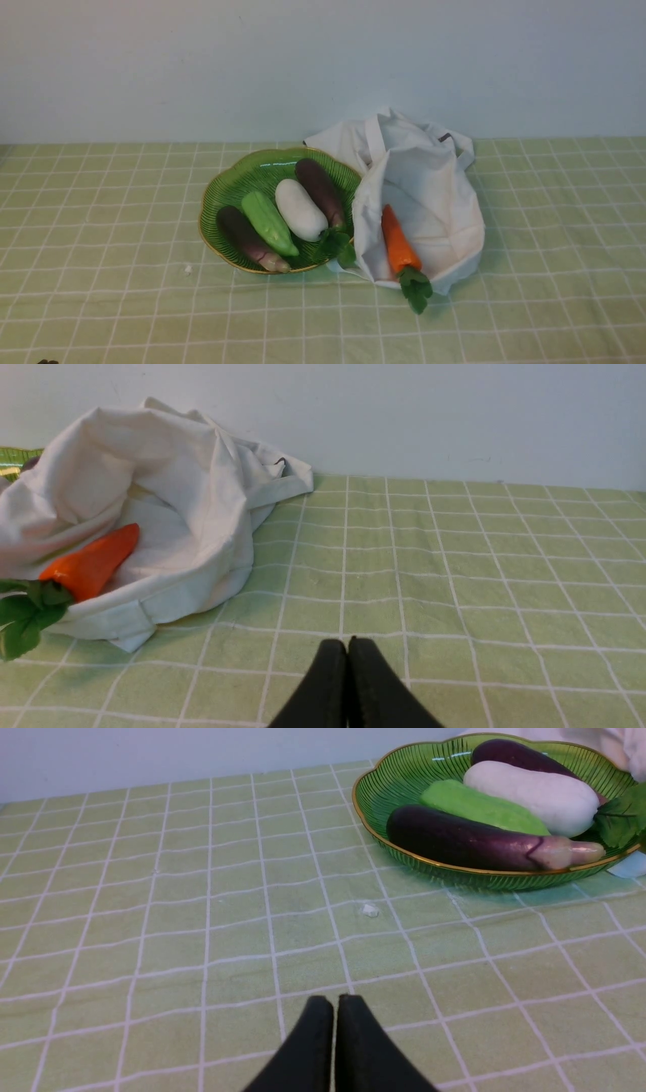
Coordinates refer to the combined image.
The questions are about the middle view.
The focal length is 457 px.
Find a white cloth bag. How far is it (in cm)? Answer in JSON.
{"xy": [166, 516], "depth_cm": 45.5}
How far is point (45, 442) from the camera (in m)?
0.57
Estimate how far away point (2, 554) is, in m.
0.31
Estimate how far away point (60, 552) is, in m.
0.36
